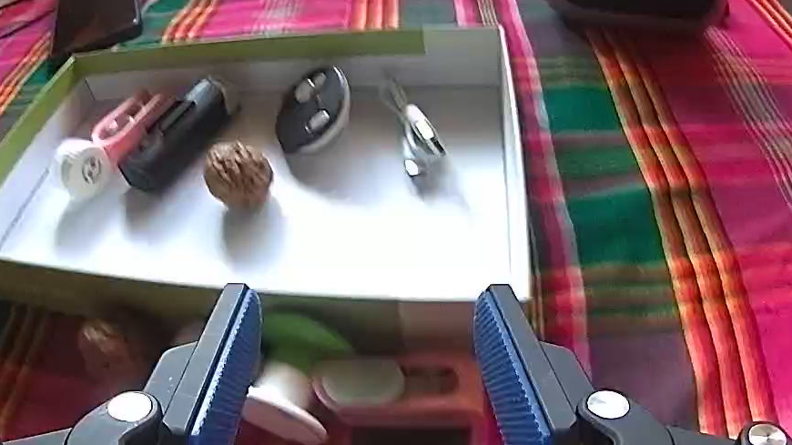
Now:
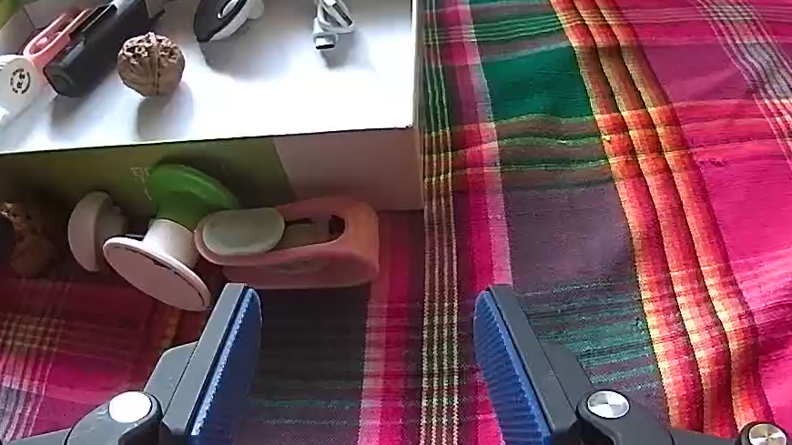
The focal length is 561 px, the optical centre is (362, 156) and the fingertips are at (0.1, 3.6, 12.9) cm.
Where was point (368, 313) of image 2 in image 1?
out of view
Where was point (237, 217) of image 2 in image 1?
[357, 369]
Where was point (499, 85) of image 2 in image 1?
[584, 229]
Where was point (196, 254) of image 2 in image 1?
[313, 397]
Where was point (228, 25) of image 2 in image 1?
[317, 140]
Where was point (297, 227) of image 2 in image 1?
[413, 380]
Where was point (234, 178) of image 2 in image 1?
[352, 330]
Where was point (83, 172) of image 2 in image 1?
[187, 301]
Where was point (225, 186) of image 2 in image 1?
[342, 335]
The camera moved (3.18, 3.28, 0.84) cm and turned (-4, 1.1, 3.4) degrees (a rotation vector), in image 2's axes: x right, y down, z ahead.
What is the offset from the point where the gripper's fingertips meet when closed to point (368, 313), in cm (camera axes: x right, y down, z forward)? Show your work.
In image 1: out of view, so can't triangulate
Depth by eye ~ 14.3 cm
Right of the camera = (x - centre x) * depth / focal length = (368 - 362) * 14.3 / 561 = 0.2 cm
Down from the camera = (y - centre y) * depth / focal length = (313 - 156) * 14.3 / 561 = 4.0 cm
Offset = (right, down, depth) - fingertips = (0.2, 4.0, 14.3) - (0.1, 3.6, 12.9) = (0.1, 0.4, 1.4) cm
Would closing now pinch that exact spot? maybe
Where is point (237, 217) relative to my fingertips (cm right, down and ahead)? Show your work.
In image 1: (357, 369)
Lens distortion: small
Without the rotation = (357, 369) rotated by (4, -1.1, -3.4) degrees = (358, 326)
Disparity in x = 358 - 237 = 121 px
Pixels from centre = 358 - 362 = -4 px
Depth = (focal length * move right - pixels from centre * move ahead) / disparity = (561 * 3.18 - (-4) * 0.84) / 121 = (1783.98 - (-3.36)) / 121 = 1787.34 / 121 = 14.8 cm
Right of the camera = (x - centre x) * depth / focal length = (237 - 362) * 14.8 / 561 = -3.3 cm
Down from the camera = (y - centre y) * depth / focal length = (217 - 156) * 14.8 / 561 = 1.6 cm
Offset = (right, down, depth) - fingertips = (-3.3, 1.6, 14.8) - (0.1, 3.6, 12.9) = (-3.4, -2.0, 1.9) cm
Would closing now pinch that exact spot? no
